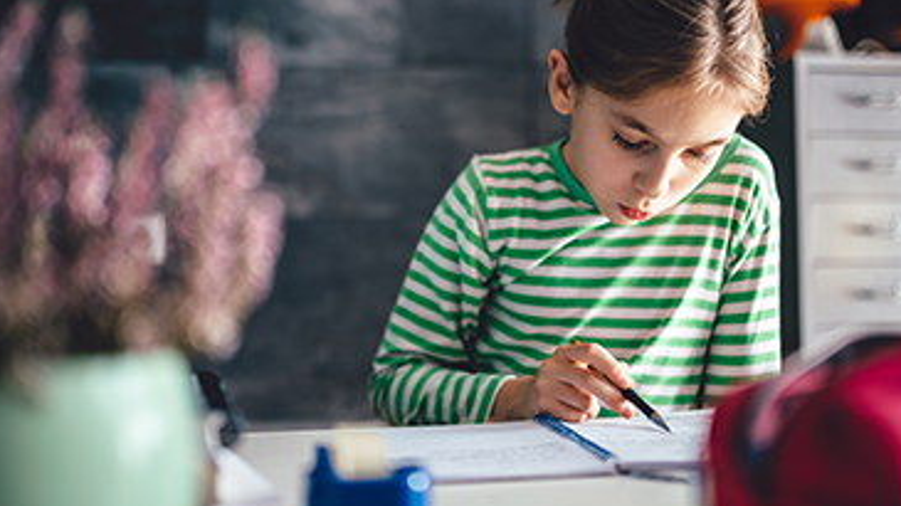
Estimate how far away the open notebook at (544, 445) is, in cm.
67.6
